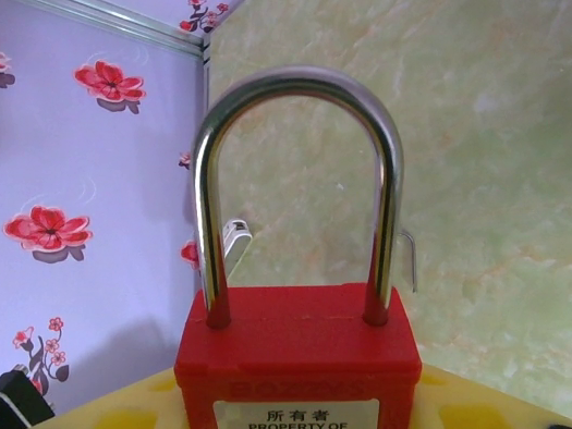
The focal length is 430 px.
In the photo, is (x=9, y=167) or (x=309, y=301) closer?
(x=309, y=301)

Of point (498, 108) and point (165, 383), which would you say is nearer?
point (165, 383)

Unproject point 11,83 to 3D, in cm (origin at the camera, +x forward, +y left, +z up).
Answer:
(65.1, 42.2, 20.2)

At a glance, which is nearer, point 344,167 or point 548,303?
point 548,303

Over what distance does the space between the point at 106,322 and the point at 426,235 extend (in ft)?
1.77

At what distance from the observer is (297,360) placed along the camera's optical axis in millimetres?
67

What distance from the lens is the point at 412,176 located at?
40.3 cm

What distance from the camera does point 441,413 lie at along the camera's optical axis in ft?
0.23

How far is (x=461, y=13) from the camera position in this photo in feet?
1.23

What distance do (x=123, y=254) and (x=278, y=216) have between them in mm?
316

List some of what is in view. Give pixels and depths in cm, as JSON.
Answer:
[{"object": "red padlock", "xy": [300, 354], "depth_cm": 6.8}]

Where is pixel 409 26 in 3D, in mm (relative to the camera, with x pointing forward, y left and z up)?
(421, -123, 187)

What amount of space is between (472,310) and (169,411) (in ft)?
1.07

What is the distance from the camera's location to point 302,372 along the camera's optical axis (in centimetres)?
6.6

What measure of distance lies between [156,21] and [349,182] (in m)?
0.54

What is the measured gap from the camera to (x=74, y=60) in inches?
28.06

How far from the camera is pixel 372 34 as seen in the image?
458mm

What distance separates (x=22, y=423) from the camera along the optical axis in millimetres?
131
